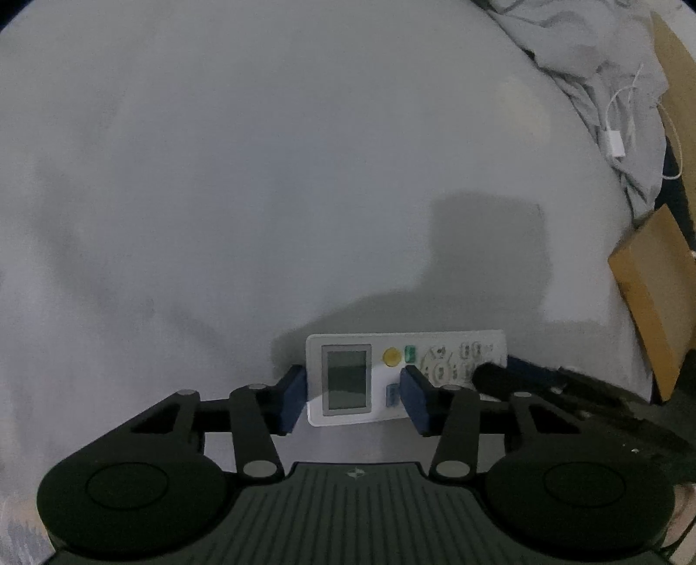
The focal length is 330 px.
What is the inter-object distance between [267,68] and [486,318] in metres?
0.223

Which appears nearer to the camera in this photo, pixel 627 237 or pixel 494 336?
pixel 494 336

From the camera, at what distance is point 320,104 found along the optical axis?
17.7 centimetres

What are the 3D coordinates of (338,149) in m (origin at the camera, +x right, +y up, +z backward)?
(-0.012, 0.087, -0.178)

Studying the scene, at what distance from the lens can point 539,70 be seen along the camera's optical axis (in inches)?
13.76

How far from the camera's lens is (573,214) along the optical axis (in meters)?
0.303

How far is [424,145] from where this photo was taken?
209 millimetres

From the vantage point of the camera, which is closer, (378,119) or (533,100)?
(378,119)

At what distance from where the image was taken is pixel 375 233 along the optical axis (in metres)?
0.182

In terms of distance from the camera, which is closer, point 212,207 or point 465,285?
point 212,207

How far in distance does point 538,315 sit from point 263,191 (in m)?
0.228

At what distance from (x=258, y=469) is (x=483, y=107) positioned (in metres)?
0.322

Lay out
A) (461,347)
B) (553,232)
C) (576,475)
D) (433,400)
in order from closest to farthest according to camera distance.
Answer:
(576,475), (433,400), (461,347), (553,232)

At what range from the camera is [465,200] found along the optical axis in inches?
8.62

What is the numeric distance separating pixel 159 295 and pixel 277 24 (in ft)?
0.674

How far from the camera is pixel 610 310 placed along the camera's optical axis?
0.325 meters

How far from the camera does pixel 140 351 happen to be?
12.2 centimetres

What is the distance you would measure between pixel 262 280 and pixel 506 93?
331 millimetres

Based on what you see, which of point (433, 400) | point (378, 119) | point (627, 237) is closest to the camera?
point (433, 400)

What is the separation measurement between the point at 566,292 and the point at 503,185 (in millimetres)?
123

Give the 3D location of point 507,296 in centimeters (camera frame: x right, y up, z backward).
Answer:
(11.1, 0.1, -22.6)

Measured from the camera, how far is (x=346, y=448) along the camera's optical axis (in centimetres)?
15.9

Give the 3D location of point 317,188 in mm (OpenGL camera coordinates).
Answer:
(-23, 59, -170)
